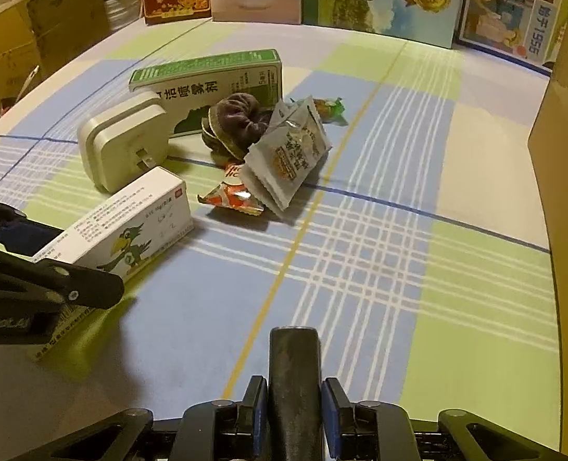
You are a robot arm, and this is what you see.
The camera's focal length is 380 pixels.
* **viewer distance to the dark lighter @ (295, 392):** 13.6cm
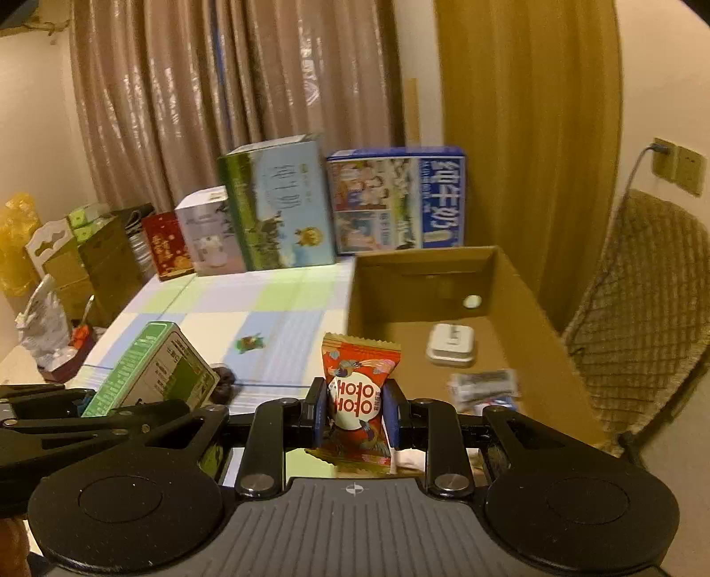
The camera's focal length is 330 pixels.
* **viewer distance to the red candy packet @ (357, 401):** 13.6cm
